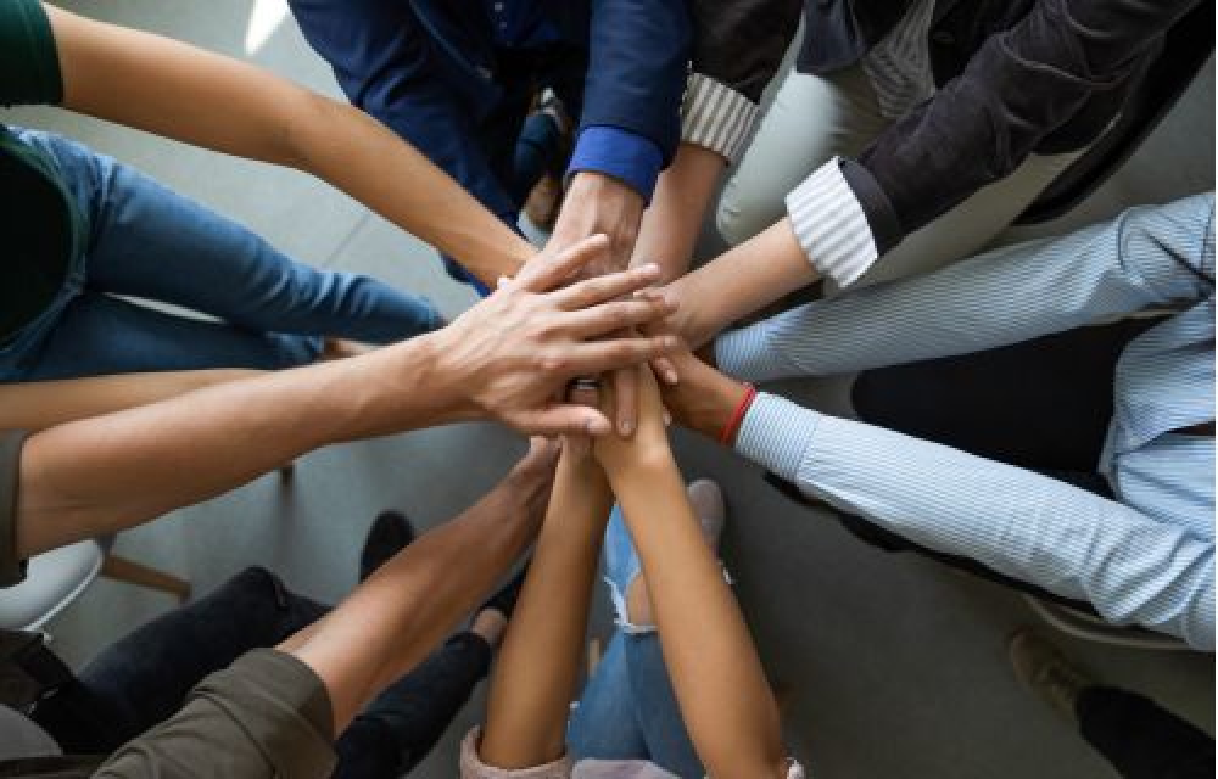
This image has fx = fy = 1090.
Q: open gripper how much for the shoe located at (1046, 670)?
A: around 0.09 m
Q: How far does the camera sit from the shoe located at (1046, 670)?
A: around 2.02 m
